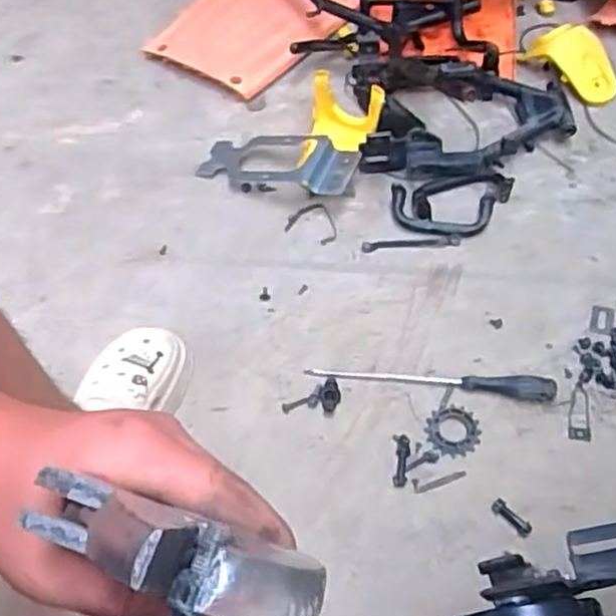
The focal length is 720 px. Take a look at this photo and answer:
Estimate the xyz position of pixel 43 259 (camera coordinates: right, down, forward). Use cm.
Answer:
(-38.0, -7.0, 106.2)

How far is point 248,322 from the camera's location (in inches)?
38.63

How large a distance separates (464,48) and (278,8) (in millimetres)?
345

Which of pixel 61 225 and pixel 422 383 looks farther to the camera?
pixel 61 225

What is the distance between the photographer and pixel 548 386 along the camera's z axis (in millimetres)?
874

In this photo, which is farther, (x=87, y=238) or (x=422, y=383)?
(x=87, y=238)

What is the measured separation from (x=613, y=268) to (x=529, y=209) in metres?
0.150

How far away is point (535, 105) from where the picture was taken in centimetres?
115.3

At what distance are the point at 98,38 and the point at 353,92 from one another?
52.9cm

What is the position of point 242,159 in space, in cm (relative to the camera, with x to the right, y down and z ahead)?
(-10.3, -23.4, 114.5)

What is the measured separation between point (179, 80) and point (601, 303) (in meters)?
0.788

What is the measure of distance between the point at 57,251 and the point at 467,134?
0.663 meters

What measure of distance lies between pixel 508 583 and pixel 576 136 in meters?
0.796

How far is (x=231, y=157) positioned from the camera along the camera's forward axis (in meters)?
1.151

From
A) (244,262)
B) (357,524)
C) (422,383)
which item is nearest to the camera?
(357,524)

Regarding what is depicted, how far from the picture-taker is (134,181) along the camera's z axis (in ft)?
3.739

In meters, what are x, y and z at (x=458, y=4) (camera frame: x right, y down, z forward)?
(0.264, -0.529, 1.261)

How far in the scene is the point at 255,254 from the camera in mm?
1035

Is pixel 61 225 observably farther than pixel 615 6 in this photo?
No

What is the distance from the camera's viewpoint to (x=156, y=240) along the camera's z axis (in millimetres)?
1063

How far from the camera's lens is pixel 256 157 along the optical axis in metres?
1.142

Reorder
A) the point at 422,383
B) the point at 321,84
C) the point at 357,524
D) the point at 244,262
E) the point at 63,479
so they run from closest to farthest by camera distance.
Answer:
1. the point at 63,479
2. the point at 357,524
3. the point at 422,383
4. the point at 244,262
5. the point at 321,84

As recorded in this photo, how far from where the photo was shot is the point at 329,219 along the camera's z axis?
3.530 ft
